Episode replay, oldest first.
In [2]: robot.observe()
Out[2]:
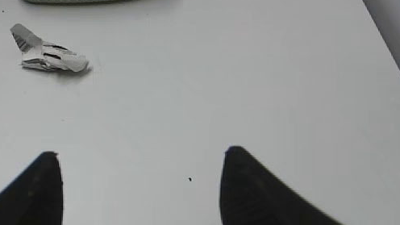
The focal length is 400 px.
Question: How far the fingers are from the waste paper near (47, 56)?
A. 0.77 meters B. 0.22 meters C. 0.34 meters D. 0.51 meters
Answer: C

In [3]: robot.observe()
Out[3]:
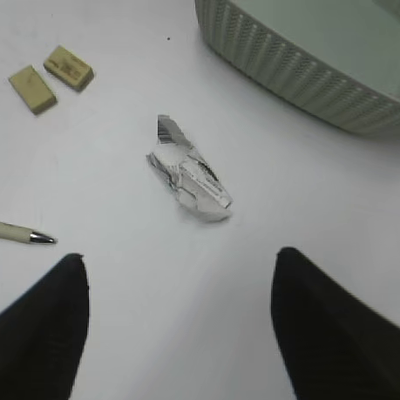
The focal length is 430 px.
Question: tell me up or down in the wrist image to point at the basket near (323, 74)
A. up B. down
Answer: A

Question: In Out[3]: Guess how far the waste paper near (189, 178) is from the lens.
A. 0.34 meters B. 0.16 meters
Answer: A

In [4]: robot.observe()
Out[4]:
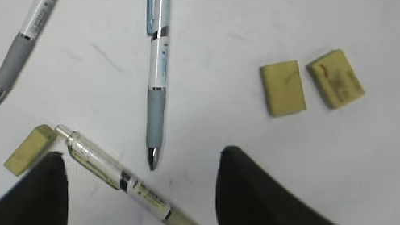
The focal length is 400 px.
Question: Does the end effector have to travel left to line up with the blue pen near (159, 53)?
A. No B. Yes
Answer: A

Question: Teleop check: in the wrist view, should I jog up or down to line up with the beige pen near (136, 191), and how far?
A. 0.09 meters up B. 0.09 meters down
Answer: B

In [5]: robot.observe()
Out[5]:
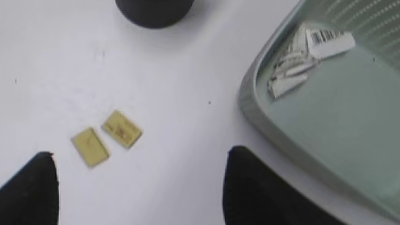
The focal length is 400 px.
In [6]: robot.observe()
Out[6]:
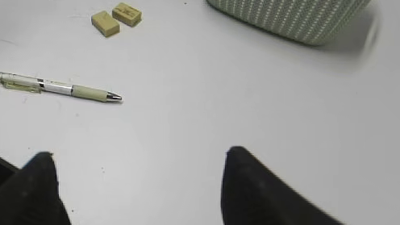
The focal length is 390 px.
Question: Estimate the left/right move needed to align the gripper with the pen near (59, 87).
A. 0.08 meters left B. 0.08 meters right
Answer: A

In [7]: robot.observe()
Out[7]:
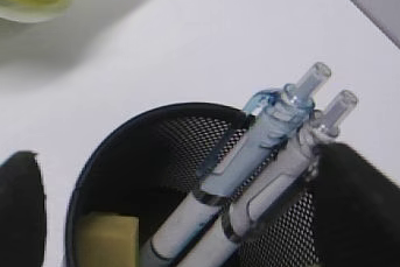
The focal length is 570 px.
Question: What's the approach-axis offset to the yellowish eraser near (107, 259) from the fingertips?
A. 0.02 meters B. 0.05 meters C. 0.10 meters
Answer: B

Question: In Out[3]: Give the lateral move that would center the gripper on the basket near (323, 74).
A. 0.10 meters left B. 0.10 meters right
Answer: B

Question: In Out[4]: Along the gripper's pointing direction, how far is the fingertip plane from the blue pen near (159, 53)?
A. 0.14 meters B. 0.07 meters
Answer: A

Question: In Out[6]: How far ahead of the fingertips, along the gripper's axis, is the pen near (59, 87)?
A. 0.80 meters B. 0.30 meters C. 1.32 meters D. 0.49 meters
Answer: B

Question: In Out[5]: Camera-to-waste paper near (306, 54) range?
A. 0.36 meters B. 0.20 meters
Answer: A

